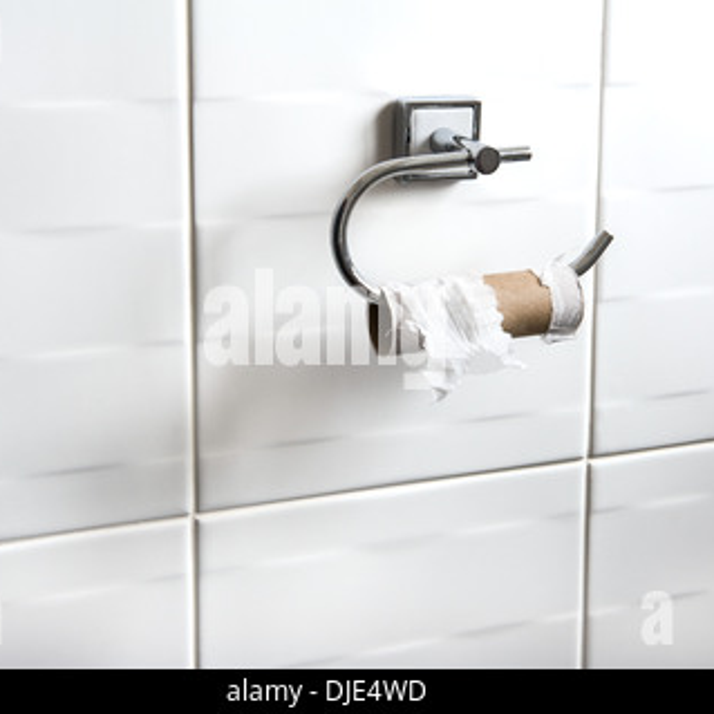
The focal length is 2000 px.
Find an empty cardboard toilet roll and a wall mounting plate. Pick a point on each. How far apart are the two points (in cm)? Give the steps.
Empty cardboard toilet roll: pixel (513, 305), depth ≈ 89.3 cm
Wall mounting plate: pixel (428, 124), depth ≈ 93.0 cm
Difference in the image plane ≈ 9.3 cm
Depth difference = 93.0 − 89.3 = 3.7 cm
Total distance = √(difference in the image plane² + depth difference²) = √(9.3² + 3.7²) = 10.0 cm
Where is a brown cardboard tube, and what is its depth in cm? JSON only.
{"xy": [511, 305], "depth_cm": 89.2}
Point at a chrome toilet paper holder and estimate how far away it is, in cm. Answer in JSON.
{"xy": [435, 160], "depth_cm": 88.4}
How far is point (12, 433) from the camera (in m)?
0.906
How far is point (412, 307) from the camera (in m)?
0.879
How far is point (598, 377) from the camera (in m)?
1.008
